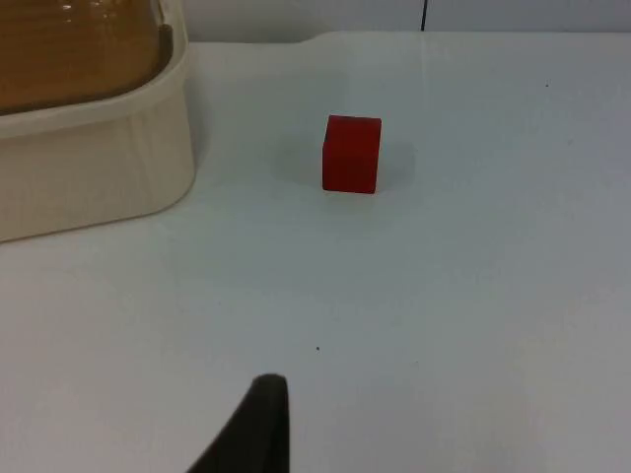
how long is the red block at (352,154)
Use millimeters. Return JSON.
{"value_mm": 66}
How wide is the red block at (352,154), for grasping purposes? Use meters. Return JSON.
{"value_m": 0.047}
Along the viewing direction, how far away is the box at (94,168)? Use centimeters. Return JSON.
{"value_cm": 47.0}
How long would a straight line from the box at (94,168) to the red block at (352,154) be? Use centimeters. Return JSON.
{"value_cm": 20.8}
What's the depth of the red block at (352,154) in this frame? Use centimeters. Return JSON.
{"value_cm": 51.2}
